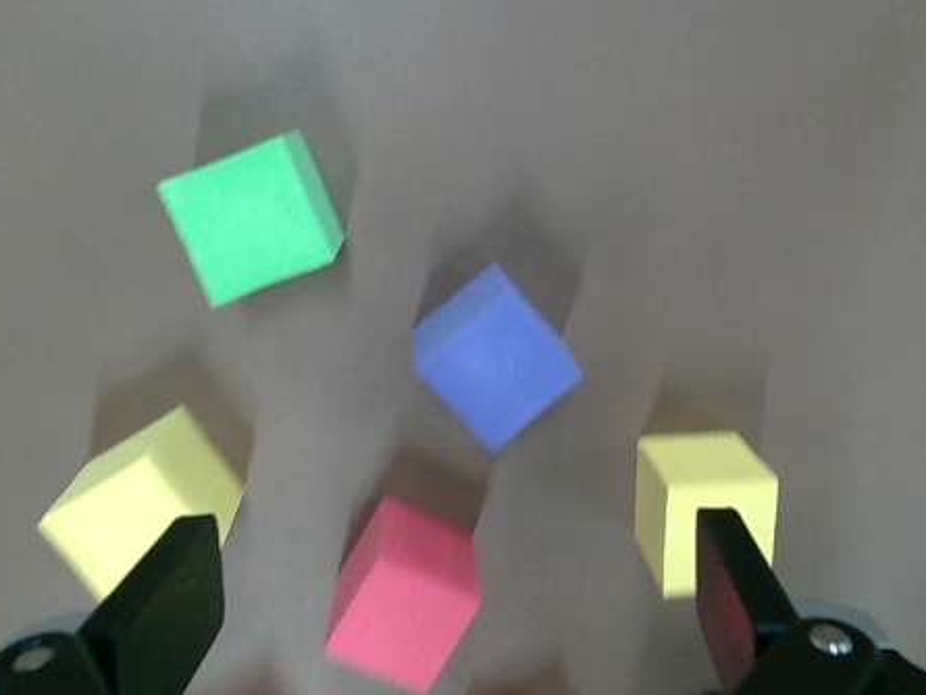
(1) If the yellow block at 167,473 slid steadily rightward across the picture while the yellow foam cube at 689,473 stayed put, would their side-to-side gap shrink at first?
Solution: yes
(2) If a laser dot intended for the purple block at 492,358 fell on the yellow foam cube at 689,473, would the dot be off to the left or right of where it should be?
Solution: right
(3) In a mirror-image copy of this photo, is the purple block at 492,358 to the right or left of the green cube at 254,219?
Solution: left
(4) Would turning the camera left swing it toward or away from the yellow block at 167,473?
Solution: toward
(5) If this picture were rotated 90 degrees clockwise, which of the purple block at 492,358 or the yellow foam cube at 689,473 would be further left?
Solution: the yellow foam cube
